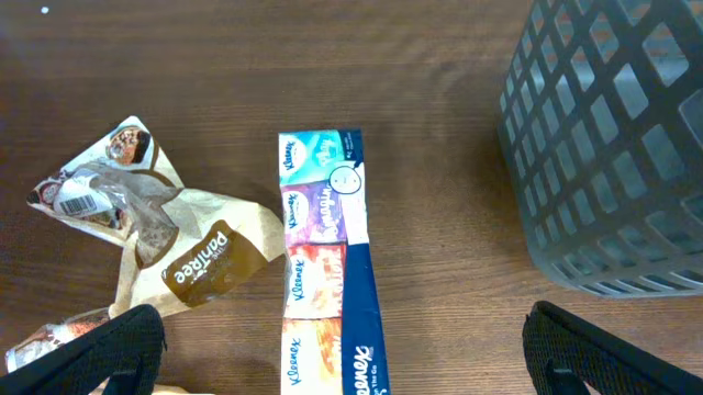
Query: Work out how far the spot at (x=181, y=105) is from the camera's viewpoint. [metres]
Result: 0.406 m
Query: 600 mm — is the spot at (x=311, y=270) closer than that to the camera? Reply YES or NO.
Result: YES
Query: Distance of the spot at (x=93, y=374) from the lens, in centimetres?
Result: 6.8 cm
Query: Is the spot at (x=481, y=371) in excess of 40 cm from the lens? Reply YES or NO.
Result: NO
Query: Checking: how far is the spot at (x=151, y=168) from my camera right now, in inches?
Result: 13.1 in
